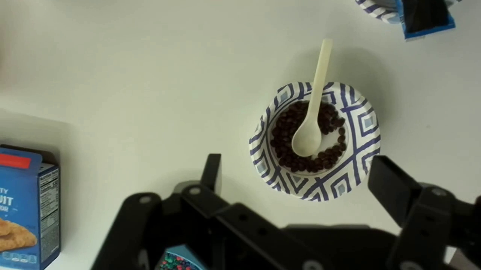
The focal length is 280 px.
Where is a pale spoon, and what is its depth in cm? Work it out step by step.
Pixel: (310, 127)
Edges: (302, 156), (332, 46)
Size in pixels = √((332 − 302)² + (156 − 46)²) = 114 px
Physical size ≈ 13.7 cm
Depth = focal length × physical size ÷ size in pixels = 280 × 13.7 ÷ 114 = 33.6 cm
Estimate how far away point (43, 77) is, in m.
0.352
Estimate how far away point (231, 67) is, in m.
0.337
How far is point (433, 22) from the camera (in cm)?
26.9
